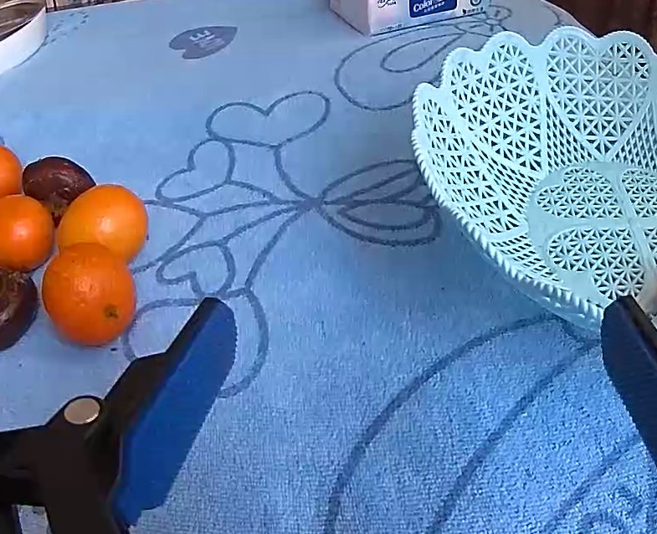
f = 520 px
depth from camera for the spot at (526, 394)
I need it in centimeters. Depth: 16.6 cm.
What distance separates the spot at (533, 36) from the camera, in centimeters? Estimated at 37.4 cm.
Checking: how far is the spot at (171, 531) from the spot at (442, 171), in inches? approx 6.4 in
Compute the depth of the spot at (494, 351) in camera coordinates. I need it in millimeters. Roughly 181 mm.
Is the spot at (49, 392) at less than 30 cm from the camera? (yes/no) yes
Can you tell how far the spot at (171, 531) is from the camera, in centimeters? About 14.3 cm.
